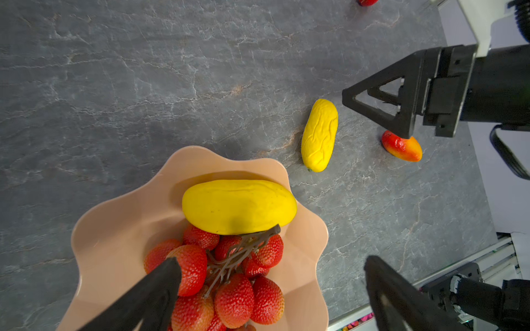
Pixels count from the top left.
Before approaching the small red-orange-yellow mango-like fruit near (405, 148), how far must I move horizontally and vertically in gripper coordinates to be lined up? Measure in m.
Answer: 0.264 metres right, 0.048 metres down.
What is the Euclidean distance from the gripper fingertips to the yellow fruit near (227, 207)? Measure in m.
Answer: 0.096 metres.
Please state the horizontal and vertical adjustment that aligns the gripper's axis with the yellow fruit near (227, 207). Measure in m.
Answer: 0.037 metres left, 0.030 metres down.
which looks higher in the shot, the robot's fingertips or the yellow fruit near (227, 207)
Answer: The yellow fruit near (227, 207).
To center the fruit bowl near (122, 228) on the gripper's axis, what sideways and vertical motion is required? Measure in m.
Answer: 0.136 metres left, 0.043 metres down.
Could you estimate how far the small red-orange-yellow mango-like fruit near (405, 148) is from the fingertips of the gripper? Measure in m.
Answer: 0.374 metres.
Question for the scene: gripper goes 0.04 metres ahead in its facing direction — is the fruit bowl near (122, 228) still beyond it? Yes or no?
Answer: Yes.
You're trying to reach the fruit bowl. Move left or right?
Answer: Left.
